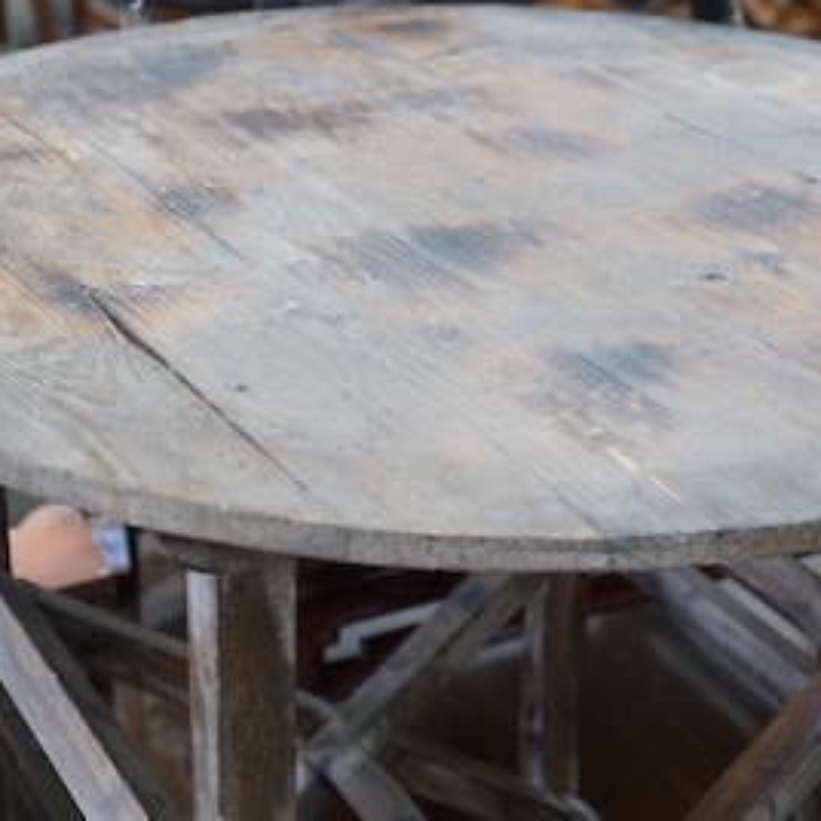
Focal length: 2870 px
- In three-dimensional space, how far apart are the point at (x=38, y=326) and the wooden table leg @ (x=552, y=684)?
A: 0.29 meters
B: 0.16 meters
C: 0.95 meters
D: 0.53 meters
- C
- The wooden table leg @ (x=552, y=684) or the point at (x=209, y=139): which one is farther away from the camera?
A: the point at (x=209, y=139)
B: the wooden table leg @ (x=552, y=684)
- B
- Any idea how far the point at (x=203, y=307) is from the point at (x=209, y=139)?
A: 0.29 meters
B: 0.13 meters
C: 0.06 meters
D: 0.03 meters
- A
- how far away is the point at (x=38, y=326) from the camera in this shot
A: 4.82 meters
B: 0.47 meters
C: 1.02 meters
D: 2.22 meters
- D
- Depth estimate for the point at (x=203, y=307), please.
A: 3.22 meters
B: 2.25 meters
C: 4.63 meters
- B
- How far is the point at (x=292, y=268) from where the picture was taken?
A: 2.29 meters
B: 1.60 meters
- A
